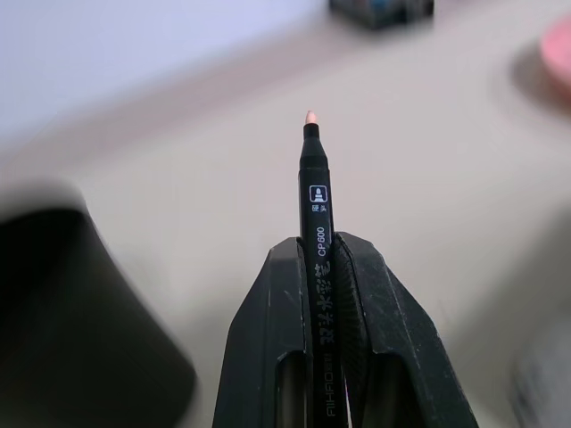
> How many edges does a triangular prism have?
Nine edges
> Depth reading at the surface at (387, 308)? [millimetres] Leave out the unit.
65
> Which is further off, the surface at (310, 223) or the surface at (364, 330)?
surface at (310, 223)
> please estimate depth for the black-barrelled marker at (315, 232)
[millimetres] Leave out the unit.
90
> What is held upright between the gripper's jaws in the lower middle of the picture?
A marker pen
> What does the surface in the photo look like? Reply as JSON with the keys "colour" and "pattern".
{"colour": "off-white", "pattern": "plain"}
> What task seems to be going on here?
A gripper is holding a pen, perhaps to move it or put it in a container.
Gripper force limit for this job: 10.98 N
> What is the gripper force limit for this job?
10.98 N
